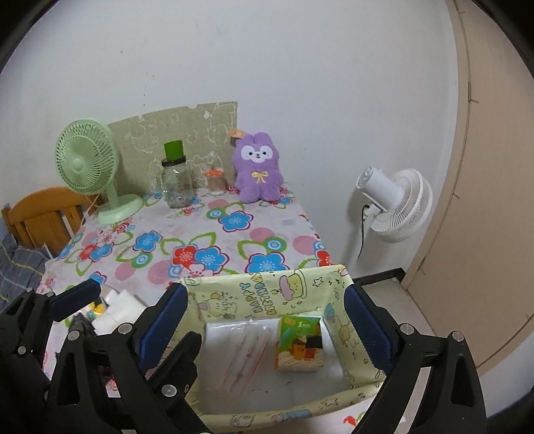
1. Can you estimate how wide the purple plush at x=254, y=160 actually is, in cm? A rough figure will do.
The purple plush at x=254, y=160 has a width of 12 centimetres.
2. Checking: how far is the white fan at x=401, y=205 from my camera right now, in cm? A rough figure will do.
From the viewpoint of this photo, the white fan at x=401, y=205 is 57 centimetres away.
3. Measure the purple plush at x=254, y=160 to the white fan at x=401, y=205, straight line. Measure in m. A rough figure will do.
Measured in 3D, the distance from the purple plush at x=254, y=160 to the white fan at x=401, y=205 is 0.49 metres.
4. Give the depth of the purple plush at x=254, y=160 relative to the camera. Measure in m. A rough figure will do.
The z-distance from the camera to the purple plush at x=254, y=160 is 0.55 metres.
